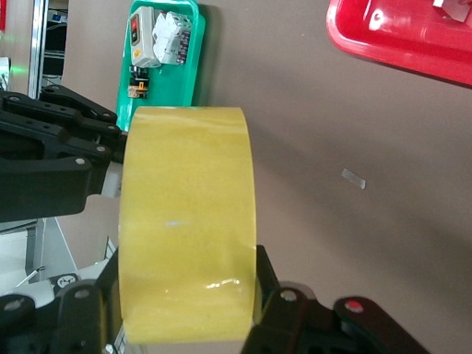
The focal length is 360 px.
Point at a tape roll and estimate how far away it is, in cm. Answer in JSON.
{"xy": [188, 229], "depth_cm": 13.3}
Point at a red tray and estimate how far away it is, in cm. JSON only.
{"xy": [383, 21], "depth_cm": 33.6}
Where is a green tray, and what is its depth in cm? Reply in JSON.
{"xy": [171, 86], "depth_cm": 65.4}
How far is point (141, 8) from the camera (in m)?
0.639
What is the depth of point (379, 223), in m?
0.341
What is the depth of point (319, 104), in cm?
39.8
